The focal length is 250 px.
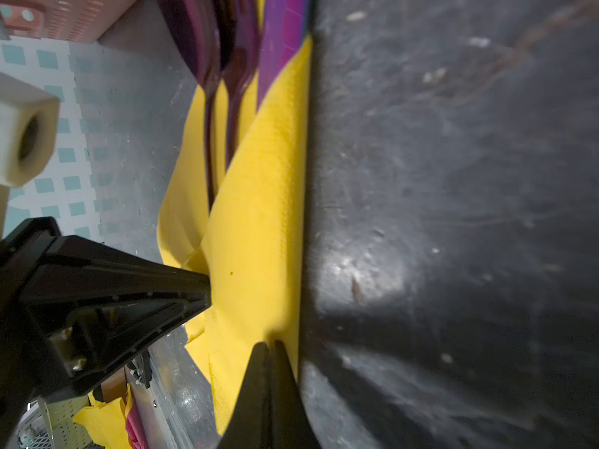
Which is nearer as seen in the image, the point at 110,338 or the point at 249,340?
the point at 249,340

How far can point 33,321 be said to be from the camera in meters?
0.094

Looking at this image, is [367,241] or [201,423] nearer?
[367,241]

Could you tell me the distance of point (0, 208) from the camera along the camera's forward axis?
99 millimetres

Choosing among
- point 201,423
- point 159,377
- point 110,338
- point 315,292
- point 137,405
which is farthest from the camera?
point 137,405

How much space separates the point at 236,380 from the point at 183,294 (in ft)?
0.161

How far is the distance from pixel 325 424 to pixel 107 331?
12.2 cm

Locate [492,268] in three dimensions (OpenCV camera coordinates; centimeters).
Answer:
(3.7, 0.8, 5.5)

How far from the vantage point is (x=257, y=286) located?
9.7 centimetres

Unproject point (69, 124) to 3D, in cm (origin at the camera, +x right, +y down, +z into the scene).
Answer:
(-51.3, -20.8, 50.2)

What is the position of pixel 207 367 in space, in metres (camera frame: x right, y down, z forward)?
(-0.061, 0.087, 0.163)

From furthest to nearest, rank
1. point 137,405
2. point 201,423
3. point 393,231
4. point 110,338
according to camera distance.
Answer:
1. point 137,405
2. point 201,423
3. point 110,338
4. point 393,231

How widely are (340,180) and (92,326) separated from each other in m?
0.140

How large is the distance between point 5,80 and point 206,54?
2.78 inches

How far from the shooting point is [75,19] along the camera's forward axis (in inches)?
6.66

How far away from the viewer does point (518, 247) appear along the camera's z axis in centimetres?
5.2

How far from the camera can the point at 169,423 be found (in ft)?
1.088

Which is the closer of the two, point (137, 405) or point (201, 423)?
point (201, 423)

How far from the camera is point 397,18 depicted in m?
0.056

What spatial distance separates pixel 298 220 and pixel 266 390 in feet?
0.154

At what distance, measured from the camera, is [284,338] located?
3.70 inches

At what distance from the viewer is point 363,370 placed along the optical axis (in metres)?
0.083
